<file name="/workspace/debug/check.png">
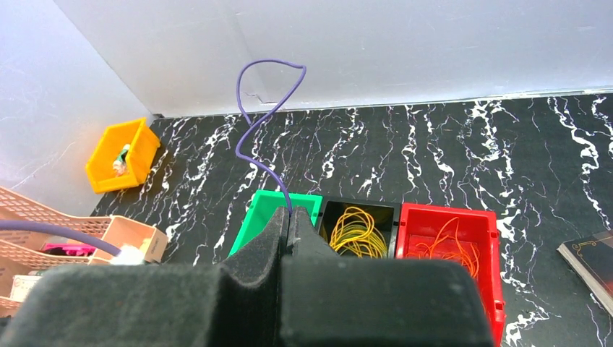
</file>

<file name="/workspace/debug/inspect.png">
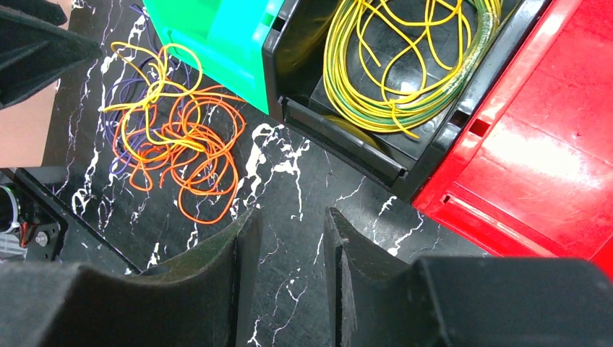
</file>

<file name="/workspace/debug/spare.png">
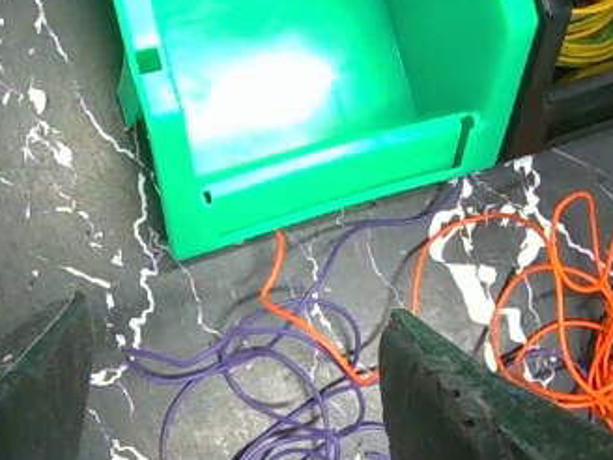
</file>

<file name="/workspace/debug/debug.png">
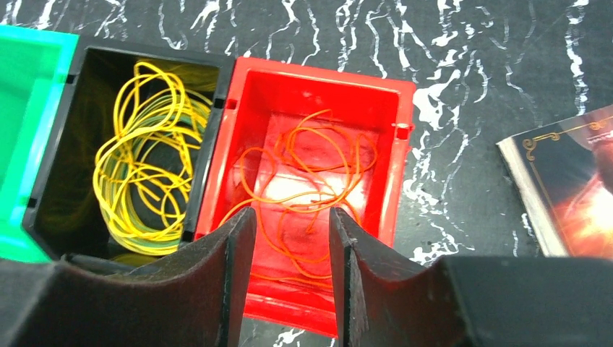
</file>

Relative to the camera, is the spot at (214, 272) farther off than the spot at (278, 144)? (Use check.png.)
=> nope
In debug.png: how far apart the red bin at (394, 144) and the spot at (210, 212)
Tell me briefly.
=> Looks like 123 mm.
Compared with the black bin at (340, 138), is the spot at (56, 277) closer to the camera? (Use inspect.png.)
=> yep
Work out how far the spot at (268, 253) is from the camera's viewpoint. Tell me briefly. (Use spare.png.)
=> 304 mm or so.
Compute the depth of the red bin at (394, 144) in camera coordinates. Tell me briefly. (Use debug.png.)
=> It's about 194 mm away.
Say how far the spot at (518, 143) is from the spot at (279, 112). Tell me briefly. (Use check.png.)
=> Around 512 mm, point to point.
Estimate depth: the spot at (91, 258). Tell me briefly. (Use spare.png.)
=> It's 287 mm away.
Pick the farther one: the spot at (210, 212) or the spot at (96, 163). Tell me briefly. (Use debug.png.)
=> My answer is the spot at (96, 163).
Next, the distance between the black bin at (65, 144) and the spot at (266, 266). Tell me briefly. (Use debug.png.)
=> Estimated: 174 mm.
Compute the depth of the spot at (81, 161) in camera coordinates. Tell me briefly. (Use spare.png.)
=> 287 mm or so.
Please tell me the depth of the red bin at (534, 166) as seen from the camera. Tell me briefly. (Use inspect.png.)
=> I'd estimate 201 mm.
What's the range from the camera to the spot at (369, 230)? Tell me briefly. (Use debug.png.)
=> Depth: 220 mm.
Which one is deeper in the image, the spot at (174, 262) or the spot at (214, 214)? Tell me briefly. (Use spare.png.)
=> The spot at (174, 262) is more distant.
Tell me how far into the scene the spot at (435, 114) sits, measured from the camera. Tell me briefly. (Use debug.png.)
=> That's 274 mm.
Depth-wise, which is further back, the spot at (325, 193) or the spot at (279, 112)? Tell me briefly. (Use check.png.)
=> The spot at (279, 112), I'd say.
